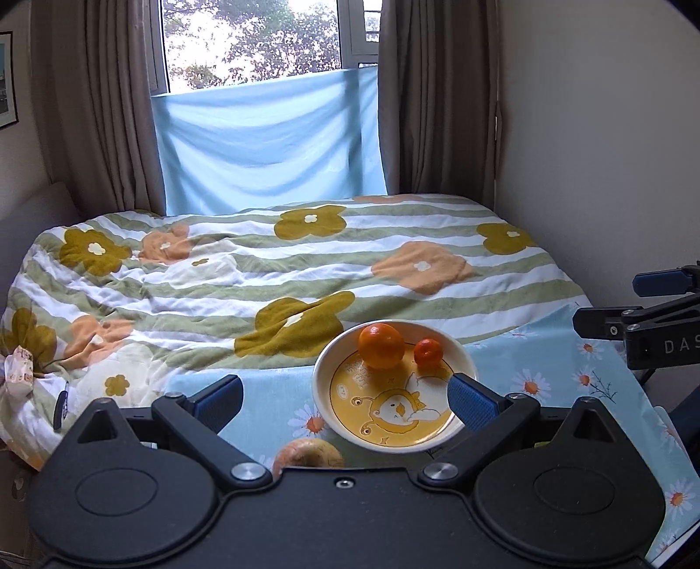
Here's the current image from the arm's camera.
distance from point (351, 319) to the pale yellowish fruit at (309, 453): 0.491m
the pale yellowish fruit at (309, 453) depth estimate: 0.277m
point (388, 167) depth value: 1.460m
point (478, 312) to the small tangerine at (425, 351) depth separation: 0.363m
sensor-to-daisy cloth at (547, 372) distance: 0.394m
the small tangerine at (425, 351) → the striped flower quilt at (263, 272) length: 0.686m
